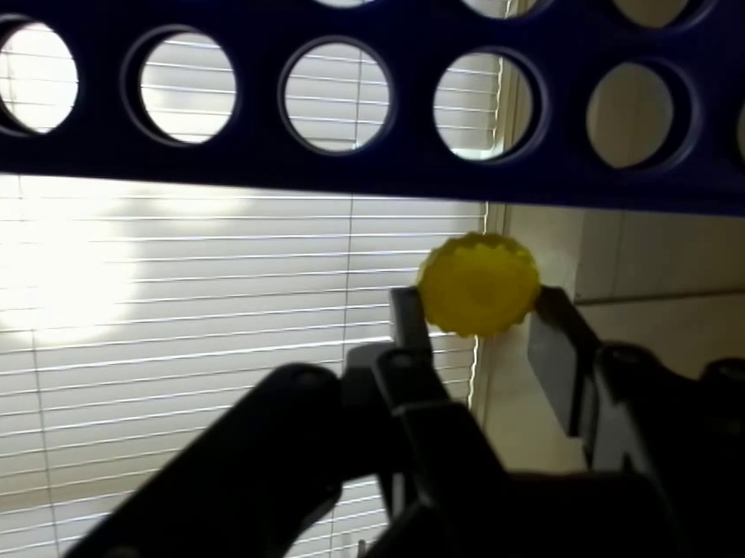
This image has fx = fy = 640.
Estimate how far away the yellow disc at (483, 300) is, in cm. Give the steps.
Physical size ≈ 2.8 cm
Opposite edges: (465, 235), (494, 336)
Apparent size = √((494 − 465)² + (336 − 235)²) = 105 px
Depth = focal length × physical size ÷ apparent size = 640 × 2.8 ÷ 105 = 17.1 cm
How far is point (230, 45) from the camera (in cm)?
14.4
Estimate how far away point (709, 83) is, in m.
0.148
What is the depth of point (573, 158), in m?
0.151
